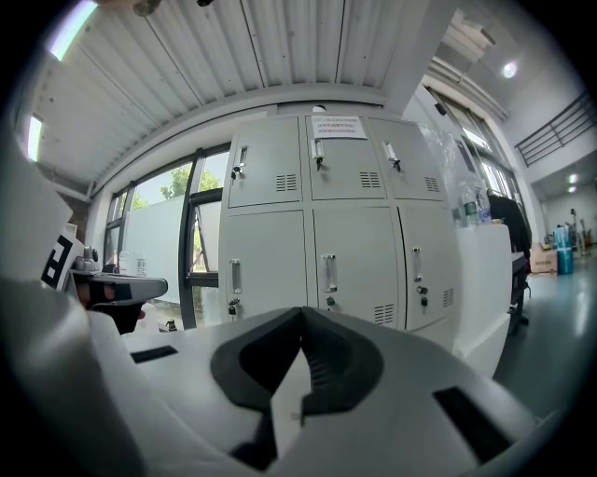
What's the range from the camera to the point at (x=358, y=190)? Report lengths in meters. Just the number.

0.436

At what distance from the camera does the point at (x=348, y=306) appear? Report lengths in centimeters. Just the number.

38.2

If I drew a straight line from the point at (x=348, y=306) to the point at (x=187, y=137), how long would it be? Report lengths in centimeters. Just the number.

209.1

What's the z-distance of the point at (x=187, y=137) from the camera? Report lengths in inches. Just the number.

43.7

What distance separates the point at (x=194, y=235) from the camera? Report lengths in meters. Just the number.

1.290

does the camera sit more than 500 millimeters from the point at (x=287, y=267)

no

